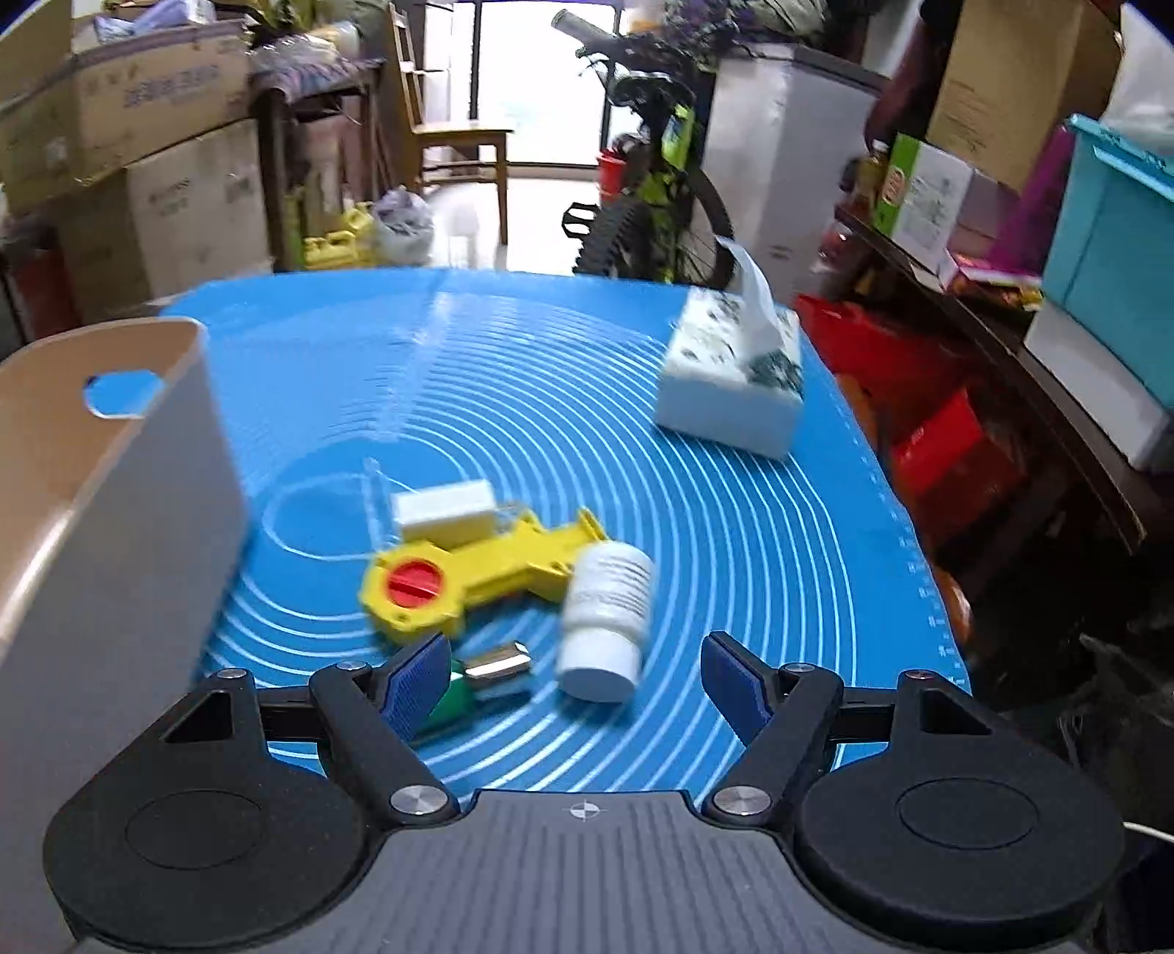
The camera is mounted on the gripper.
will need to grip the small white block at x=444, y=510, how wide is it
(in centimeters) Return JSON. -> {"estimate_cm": 3.0}
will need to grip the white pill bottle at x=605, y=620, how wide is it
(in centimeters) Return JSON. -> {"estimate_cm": 3.5}
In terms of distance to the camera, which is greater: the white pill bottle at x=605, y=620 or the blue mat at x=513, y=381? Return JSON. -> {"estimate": "blue mat"}
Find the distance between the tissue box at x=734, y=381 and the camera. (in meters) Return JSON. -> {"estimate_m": 0.309}
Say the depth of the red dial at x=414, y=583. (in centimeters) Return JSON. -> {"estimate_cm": 22.3}
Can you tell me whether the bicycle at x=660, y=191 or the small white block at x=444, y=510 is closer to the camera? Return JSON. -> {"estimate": "small white block"}
